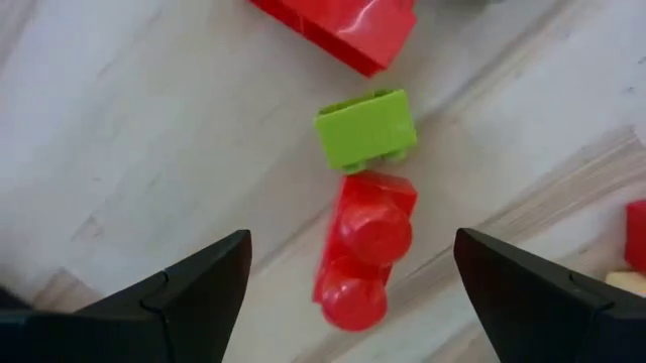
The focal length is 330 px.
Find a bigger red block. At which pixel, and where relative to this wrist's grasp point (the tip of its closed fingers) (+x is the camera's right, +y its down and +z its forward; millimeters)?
[338,31], offset (-6, -66, -9)

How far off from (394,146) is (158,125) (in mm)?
104

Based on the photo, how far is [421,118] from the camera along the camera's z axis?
14.0 centimetres

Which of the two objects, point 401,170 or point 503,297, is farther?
point 401,170

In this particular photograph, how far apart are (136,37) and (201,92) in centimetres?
3.3

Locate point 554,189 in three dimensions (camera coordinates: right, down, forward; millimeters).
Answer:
(105, 2, 148)

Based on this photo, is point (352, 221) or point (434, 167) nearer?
point (352, 221)

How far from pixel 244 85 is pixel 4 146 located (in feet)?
0.39

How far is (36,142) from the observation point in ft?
0.49

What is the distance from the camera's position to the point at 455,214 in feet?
0.50

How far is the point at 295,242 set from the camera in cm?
16.1

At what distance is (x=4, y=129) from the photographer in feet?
0.48

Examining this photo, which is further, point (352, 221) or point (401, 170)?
point (401, 170)

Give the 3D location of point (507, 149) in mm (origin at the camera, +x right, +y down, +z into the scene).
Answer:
(80, -15, 143)

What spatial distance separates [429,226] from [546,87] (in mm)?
77

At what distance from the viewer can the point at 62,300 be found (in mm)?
178

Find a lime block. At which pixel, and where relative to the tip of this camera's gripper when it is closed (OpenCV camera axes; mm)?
[365, 129], offset (3, -37, 1)

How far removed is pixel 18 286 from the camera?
176 mm

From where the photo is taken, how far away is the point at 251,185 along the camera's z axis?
0.499 feet
